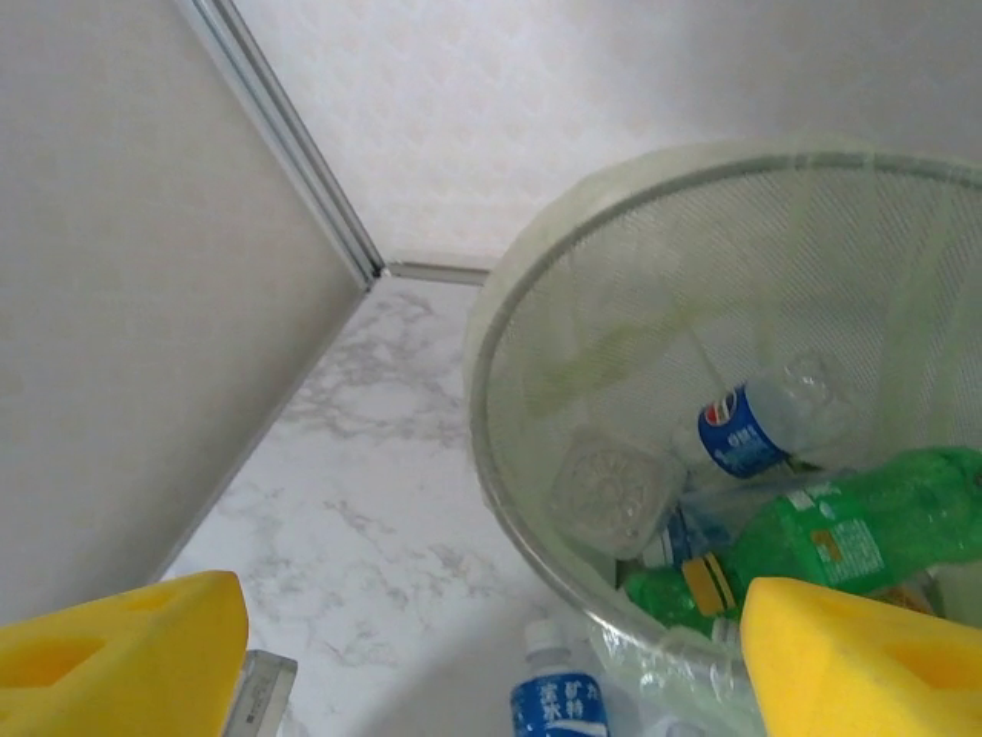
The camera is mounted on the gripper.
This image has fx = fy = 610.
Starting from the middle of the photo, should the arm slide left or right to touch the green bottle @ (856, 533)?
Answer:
right
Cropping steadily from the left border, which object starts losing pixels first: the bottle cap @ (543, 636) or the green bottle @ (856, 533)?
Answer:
the bottle cap
